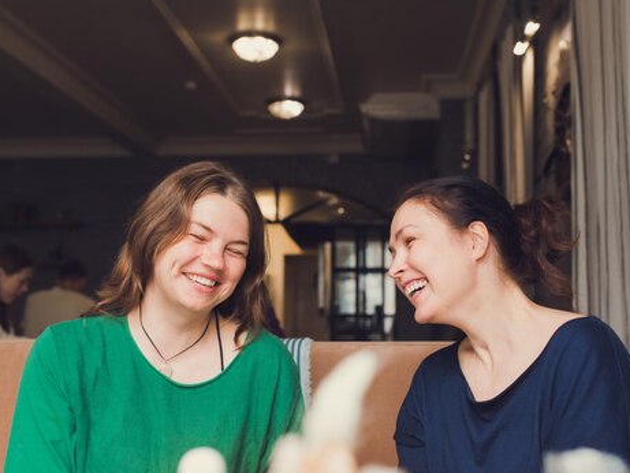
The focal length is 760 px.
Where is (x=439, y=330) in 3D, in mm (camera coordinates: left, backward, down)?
(-1026, -6210, 773)

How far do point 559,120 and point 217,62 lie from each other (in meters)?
3.25

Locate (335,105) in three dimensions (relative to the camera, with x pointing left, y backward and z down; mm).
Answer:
(-190, -7024, -1207)

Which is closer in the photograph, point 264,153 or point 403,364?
point 403,364

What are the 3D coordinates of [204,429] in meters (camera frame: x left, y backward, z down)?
(0.23, -1.57, 0.40)

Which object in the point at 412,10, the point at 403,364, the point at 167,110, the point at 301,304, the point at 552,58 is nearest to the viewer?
the point at 403,364

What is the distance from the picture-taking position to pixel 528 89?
363cm

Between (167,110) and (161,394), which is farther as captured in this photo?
(167,110)

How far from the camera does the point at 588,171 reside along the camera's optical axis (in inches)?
97.2

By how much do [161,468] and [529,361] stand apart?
0.75 m

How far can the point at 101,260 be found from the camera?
8.43m

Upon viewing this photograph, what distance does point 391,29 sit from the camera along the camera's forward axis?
520 centimetres

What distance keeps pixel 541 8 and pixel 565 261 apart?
1.33m

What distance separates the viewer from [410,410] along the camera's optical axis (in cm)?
158

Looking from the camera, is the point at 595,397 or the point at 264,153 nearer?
the point at 595,397

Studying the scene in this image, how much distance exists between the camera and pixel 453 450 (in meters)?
1.43

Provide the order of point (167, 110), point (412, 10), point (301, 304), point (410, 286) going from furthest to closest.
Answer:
point (301, 304)
point (167, 110)
point (412, 10)
point (410, 286)

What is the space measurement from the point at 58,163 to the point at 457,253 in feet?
25.4

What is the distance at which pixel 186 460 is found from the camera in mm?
307

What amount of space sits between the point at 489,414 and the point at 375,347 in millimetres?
614

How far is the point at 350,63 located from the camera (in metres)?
5.85

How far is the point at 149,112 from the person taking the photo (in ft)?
23.6

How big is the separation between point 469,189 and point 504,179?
2859 mm
